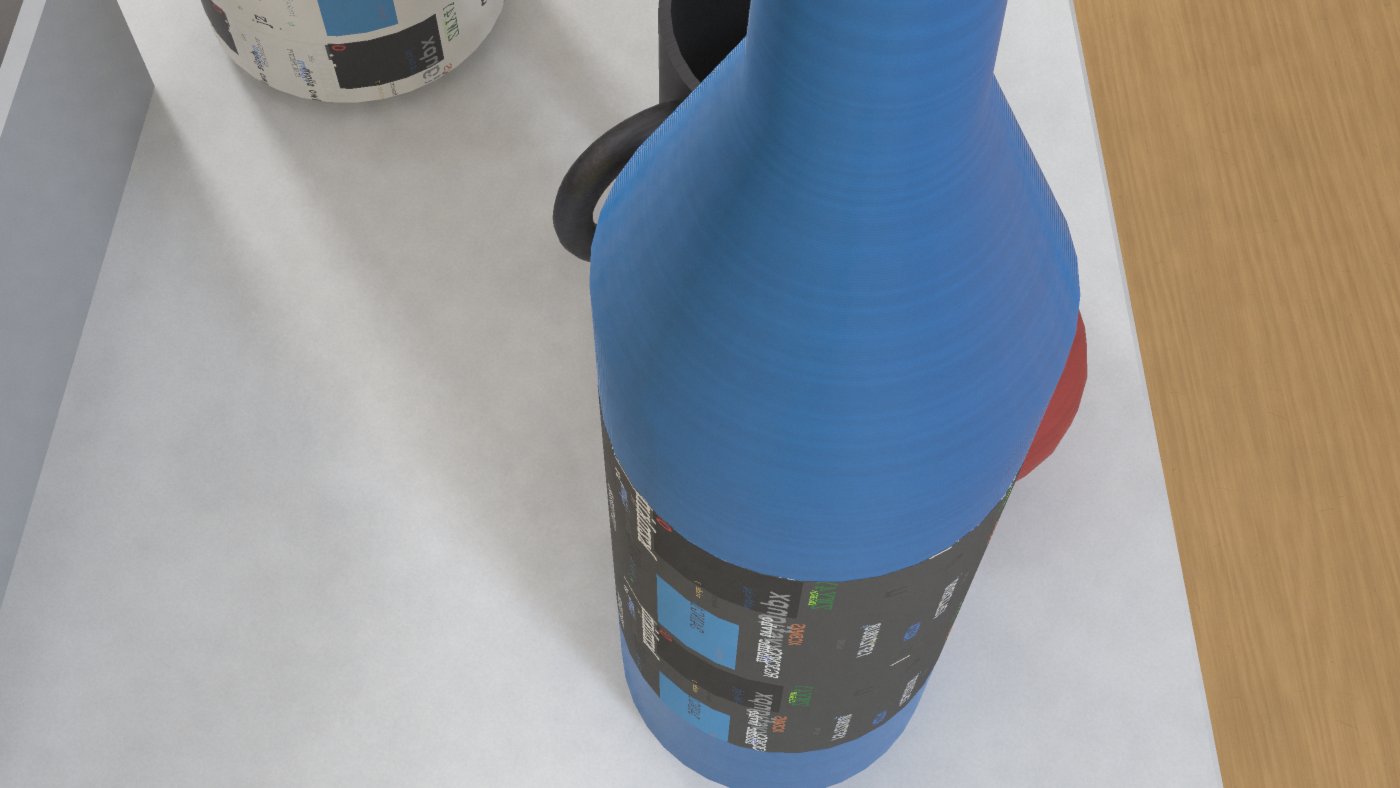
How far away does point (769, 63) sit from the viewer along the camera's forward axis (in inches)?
8.60

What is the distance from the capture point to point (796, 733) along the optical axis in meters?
0.381

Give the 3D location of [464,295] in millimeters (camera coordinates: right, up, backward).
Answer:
(-64, 27, -489)

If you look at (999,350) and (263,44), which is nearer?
(999,350)

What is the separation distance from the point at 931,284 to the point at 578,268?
0.261m

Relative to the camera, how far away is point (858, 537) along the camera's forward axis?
0.278m

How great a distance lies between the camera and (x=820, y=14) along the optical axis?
0.203 m

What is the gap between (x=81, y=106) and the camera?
466 mm

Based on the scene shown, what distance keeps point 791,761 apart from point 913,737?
0.155 feet

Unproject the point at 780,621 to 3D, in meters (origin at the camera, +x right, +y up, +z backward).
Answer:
(0.014, -0.040, -0.316)

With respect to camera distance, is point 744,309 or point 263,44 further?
point 263,44

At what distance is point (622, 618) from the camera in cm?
39.5

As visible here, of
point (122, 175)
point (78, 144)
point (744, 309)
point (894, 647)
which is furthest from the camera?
point (122, 175)

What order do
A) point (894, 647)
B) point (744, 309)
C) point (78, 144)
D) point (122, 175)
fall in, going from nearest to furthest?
point (744, 309) → point (894, 647) → point (78, 144) → point (122, 175)

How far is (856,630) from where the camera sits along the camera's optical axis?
0.321m

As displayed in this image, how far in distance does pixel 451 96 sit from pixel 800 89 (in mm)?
316

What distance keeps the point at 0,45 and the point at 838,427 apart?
338 millimetres

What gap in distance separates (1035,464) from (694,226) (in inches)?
8.21

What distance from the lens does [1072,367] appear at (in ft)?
1.394

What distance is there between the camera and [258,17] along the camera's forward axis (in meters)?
0.479

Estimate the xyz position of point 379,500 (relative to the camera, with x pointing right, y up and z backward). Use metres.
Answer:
(-0.082, -0.027, -0.463)

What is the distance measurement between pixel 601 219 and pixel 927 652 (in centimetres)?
13.0
